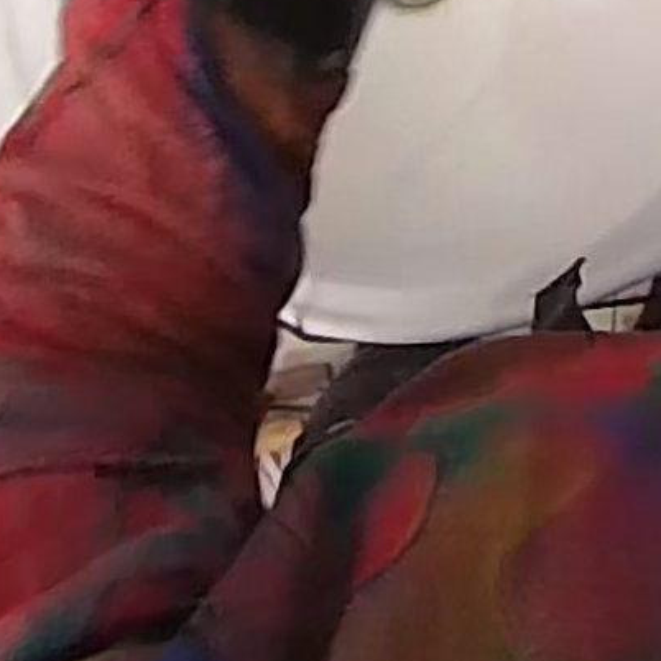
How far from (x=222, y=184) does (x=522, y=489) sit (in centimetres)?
12.6

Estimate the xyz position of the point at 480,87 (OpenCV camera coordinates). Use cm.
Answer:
(10.0, -16.2, 77.0)

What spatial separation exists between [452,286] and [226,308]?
1.261 feet

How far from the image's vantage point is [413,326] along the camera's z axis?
0.728m

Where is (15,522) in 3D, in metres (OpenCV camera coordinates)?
(-0.076, 0.046, 0.303)

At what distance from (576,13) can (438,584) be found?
525 mm

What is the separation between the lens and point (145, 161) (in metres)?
0.348

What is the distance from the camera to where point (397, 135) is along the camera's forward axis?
2.634 ft

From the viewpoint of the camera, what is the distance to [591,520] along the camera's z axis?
296 mm

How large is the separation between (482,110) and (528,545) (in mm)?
519

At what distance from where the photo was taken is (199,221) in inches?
13.89

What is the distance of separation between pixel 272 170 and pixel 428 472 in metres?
0.107

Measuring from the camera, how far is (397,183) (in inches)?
31.56

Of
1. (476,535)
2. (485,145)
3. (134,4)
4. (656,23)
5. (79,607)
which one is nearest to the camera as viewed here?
(79,607)

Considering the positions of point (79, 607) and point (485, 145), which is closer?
point (79, 607)

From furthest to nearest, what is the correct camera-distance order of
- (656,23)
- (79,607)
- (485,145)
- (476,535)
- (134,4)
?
(485,145) → (656,23) → (134,4) → (476,535) → (79,607)

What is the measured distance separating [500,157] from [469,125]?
0.033 meters

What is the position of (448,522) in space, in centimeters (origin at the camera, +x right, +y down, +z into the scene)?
(2.9, 4.7, 29.6)

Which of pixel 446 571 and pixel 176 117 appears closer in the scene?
pixel 446 571

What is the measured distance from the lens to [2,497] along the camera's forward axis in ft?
1.022

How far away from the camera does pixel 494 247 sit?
29.34 inches

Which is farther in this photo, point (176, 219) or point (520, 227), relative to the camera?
point (520, 227)

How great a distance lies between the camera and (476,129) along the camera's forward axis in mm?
770
